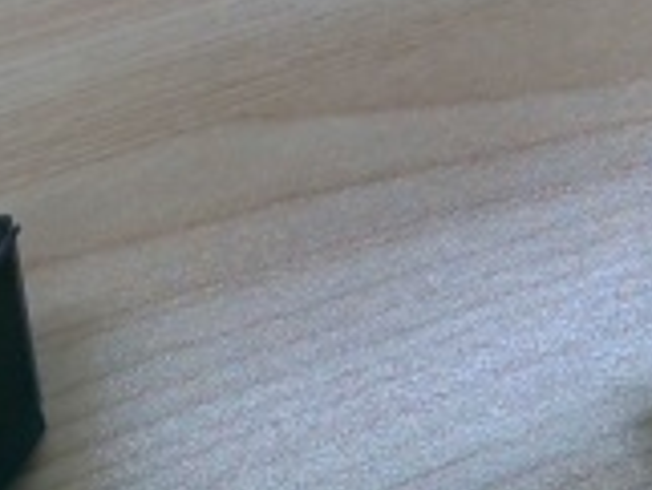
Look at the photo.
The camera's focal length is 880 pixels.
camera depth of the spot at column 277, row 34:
0.121 meters
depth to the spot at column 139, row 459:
0.098 meters
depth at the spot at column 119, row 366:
0.103 meters
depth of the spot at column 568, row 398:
0.098 meters
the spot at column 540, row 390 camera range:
0.099 meters
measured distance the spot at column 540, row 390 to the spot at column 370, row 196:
0.032 meters
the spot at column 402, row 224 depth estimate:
0.109 meters
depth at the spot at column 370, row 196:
0.110 meters
